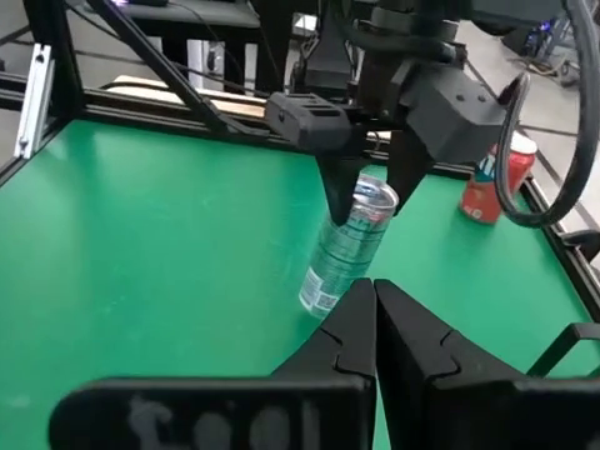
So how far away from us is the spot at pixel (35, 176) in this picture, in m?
0.531 metres

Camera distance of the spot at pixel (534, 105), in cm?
340.3 centimetres

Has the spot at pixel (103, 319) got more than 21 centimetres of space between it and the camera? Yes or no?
yes

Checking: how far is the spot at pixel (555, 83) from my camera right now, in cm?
392.1 centimetres

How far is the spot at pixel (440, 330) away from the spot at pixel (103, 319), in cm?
38.4 centimetres

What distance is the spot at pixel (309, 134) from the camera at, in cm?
25.0 centimetres

